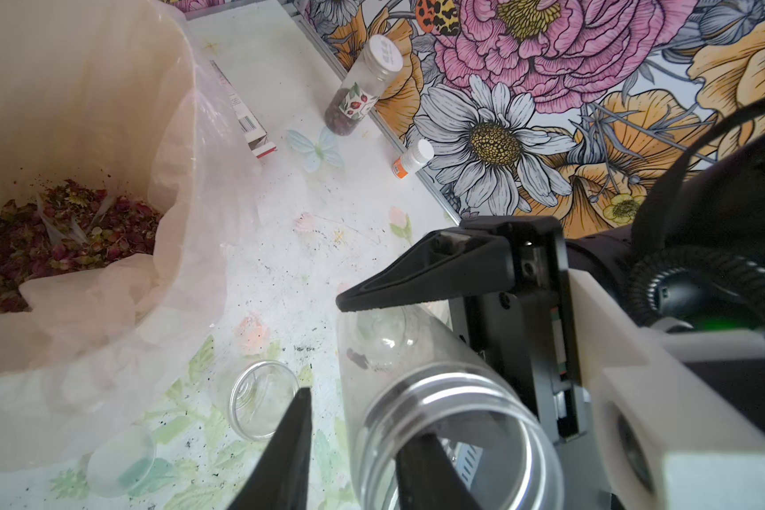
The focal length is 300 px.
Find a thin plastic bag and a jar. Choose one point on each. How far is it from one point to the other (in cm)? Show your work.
Thin plastic bag: pixel (83, 91), depth ≈ 22.8 cm
Jar: pixel (378, 65), depth ≈ 45.3 cm
Gap across the image ≈ 28.0 cm
Depth gap = 45.3 - 22.8 = 22.5 cm
Total distance = sqrt(gap across the image^2 + depth gap^2) = sqrt(28.0^2 + 22.5^2) = 35.9 cm
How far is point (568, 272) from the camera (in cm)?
13.5
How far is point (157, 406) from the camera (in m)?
0.33
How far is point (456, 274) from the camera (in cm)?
13.5
